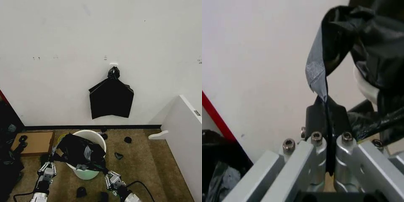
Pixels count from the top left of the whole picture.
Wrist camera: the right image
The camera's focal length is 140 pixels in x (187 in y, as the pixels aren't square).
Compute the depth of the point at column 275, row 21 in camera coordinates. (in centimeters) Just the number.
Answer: 44.4
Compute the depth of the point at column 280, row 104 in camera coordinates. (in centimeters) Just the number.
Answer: 53.0
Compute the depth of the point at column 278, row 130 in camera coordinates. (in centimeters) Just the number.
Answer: 56.6
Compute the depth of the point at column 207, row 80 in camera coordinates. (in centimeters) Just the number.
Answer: 51.1
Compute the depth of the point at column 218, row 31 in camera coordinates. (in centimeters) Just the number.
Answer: 45.9
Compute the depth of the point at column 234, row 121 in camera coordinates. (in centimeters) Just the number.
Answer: 55.9
